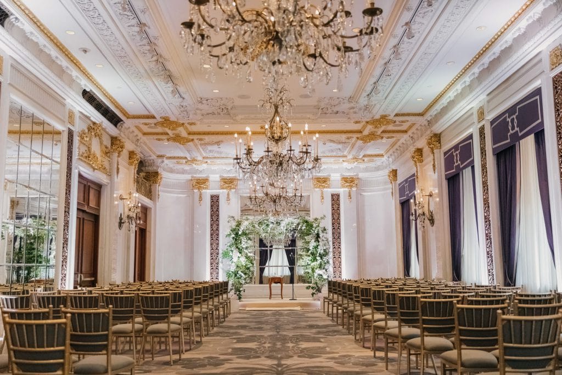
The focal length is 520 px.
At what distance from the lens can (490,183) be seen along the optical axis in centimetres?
839

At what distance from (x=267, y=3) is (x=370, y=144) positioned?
9.33 meters

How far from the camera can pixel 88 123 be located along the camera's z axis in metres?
9.73

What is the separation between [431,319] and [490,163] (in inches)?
183

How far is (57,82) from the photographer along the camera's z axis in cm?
795

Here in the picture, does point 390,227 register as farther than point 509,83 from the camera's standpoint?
Yes

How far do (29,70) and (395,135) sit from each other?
28.2 feet

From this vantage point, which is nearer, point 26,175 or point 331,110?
point 26,175

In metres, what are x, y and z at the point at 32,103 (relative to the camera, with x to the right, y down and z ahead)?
(-3.44, -1.16, 7.17)

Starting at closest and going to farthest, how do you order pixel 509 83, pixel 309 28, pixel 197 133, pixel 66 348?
1. pixel 66 348
2. pixel 309 28
3. pixel 509 83
4. pixel 197 133

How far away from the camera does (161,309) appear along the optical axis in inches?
225

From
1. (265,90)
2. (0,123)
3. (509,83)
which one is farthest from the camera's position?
(265,90)

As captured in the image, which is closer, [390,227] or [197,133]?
[197,133]

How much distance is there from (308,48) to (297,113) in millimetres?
5650

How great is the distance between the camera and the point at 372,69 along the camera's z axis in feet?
28.2

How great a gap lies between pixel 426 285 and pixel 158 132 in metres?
7.51

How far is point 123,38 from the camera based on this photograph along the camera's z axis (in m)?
7.23

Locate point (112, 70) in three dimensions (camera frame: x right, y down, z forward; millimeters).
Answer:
(-2730, -1898, 8406)

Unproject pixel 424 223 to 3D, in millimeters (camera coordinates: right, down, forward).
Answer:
(3319, 838, 11977)

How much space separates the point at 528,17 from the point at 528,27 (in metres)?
0.27

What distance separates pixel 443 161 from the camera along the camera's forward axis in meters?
11.0

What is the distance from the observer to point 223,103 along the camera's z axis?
1041cm

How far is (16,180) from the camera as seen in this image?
6734 mm
